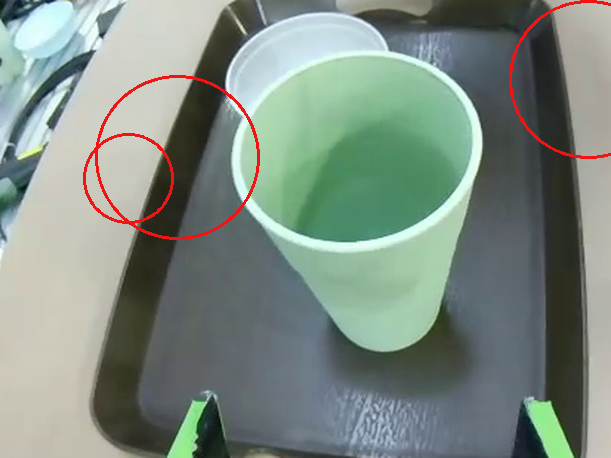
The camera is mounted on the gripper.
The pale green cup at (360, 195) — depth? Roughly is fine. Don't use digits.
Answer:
two hundred seventy-two millimetres
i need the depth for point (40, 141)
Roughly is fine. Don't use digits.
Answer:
six hundred ninety-six millimetres
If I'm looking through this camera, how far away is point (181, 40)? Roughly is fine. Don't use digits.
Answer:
five hundred one millimetres
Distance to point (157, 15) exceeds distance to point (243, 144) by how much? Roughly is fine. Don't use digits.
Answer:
three hundred forty millimetres
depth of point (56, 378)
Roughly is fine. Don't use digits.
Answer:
three hundred fifty-one millimetres
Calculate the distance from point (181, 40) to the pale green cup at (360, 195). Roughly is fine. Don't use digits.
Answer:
three hundred twenty-three millimetres
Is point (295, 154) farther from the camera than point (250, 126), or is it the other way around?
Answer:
point (295, 154)
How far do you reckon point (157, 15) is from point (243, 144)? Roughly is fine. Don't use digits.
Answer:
four hundred seventeen millimetres
